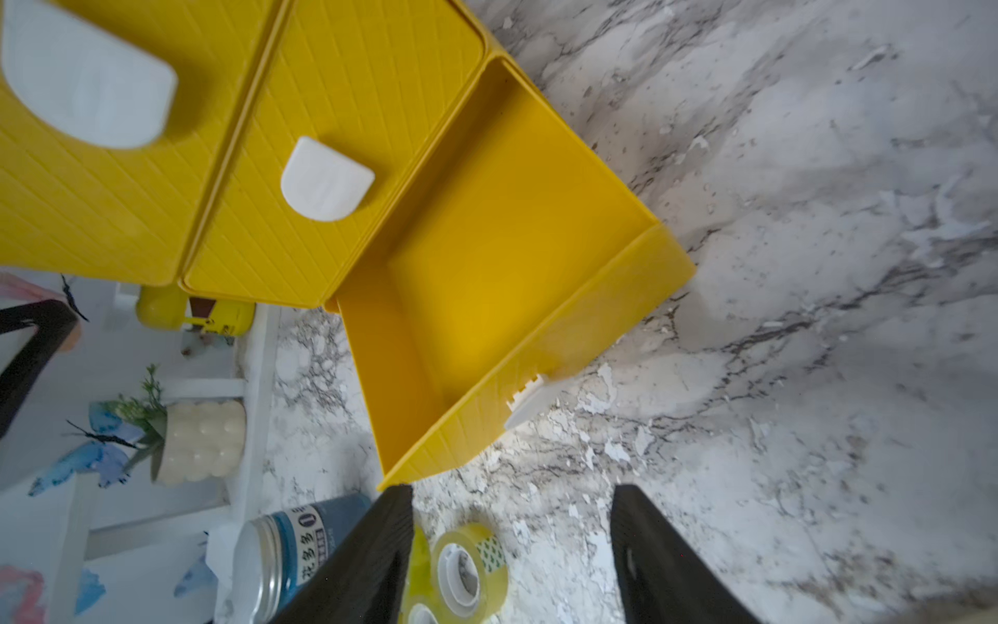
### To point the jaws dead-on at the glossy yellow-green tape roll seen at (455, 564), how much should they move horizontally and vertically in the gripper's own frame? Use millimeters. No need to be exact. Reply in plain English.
Move 30 mm left and 149 mm down.

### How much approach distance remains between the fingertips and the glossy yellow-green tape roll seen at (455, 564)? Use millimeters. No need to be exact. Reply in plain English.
70 mm along the approach axis.

